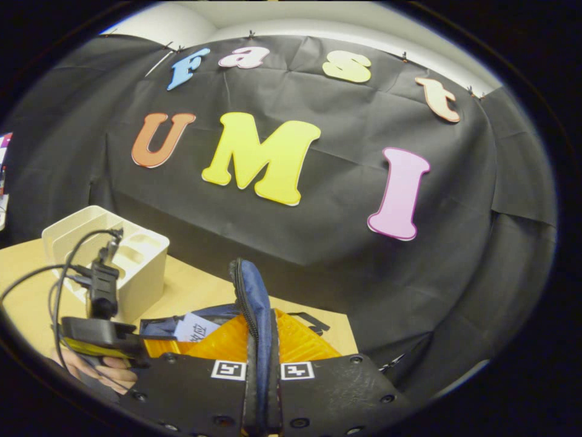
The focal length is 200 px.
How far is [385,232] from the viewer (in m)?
0.503

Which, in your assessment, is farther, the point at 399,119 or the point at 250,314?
the point at 399,119

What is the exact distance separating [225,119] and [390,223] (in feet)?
2.132

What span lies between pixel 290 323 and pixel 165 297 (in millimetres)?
539

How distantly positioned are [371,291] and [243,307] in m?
0.592

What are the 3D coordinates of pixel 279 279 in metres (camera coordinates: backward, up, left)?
(-0.615, -0.220, 0.034)

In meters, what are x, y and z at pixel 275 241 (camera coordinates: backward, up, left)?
(-0.586, -0.075, 0.045)

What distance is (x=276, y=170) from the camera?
1.915 feet

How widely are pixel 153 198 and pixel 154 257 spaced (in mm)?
431

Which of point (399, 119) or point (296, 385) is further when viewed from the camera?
point (399, 119)

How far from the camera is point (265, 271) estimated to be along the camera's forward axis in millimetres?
611

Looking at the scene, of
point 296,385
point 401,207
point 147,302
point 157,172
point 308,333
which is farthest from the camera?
point 157,172

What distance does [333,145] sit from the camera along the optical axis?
55.0 cm

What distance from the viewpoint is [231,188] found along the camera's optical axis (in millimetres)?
612

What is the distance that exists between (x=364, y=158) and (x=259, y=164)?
31.7cm

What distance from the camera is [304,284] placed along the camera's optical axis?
60.9 centimetres

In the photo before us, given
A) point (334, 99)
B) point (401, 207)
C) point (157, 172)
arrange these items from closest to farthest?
1. point (401, 207)
2. point (334, 99)
3. point (157, 172)

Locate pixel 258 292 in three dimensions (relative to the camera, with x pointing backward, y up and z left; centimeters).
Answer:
(-13.7, -6.2, 2.3)

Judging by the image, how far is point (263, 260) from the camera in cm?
59.8

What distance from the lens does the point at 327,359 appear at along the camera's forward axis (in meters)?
0.066

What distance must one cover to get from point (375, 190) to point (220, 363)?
554mm

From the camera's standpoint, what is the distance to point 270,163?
58.7 centimetres
